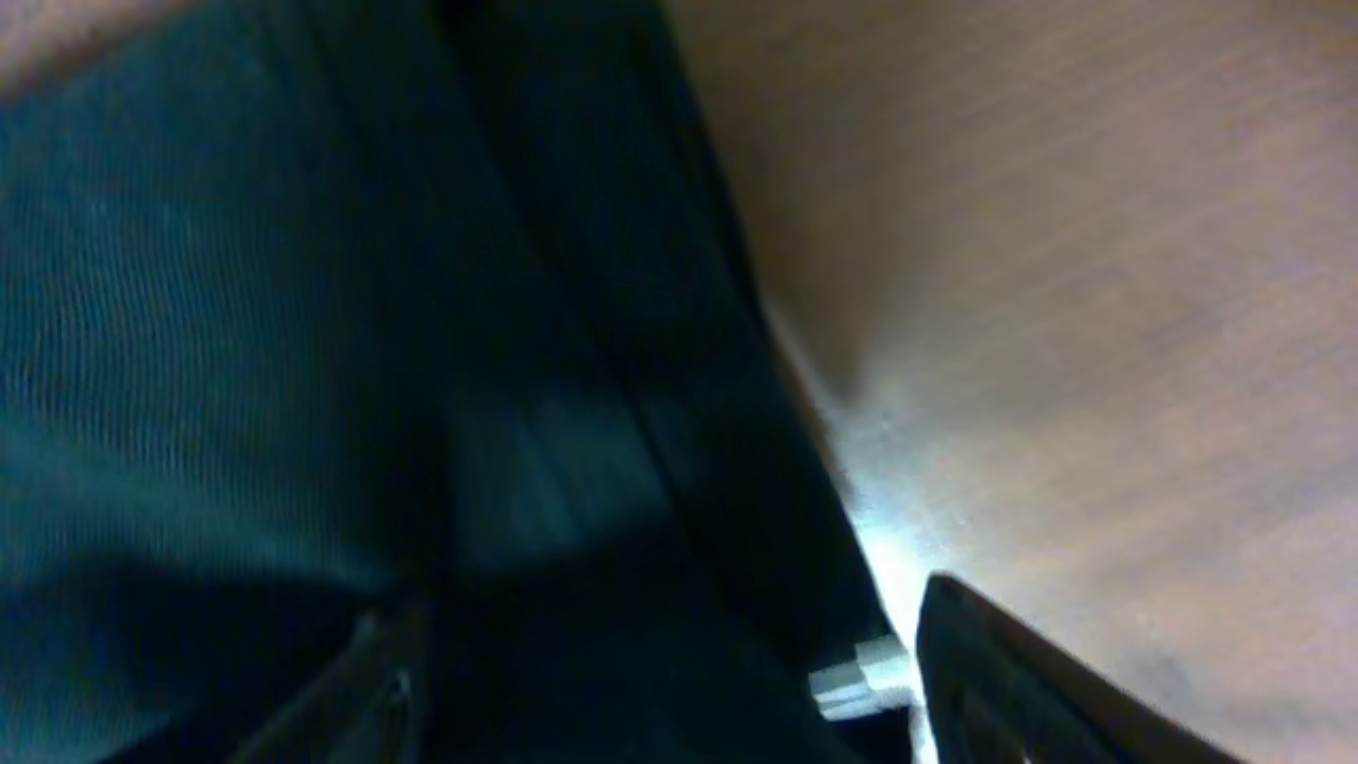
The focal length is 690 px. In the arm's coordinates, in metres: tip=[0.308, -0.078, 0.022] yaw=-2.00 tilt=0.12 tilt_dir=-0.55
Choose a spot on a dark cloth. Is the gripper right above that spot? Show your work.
Dark cloth: at (389, 361)
Going straight down, the gripper lands at: (670, 524)
Offset right in the image ≈ -0.047 m
Offset up in the image ≈ 0.029 m
Image right, in the arm's axes = (cos(yaw), sin(yaw)) = (cos(-2.00), sin(-2.00)) = (-0.416, -0.909)
Image up, in the arm's axes = (-sin(yaw), cos(yaw)) = (0.909, -0.416)
Move = offset right * image right + offset up * image up = -0.047 * (-0.416, -0.909) + 0.029 * (0.909, -0.416) = (0.046, 0.031) m
New position = tip + move = (0.308, -0.078) + (0.046, 0.031) = (0.354, -0.047) m
Length of the move = sqrt(0.046^2 + 0.031^2) = 0.055 m
Lined up (within 0.02 m)? 0.055 >= 0.02, so no
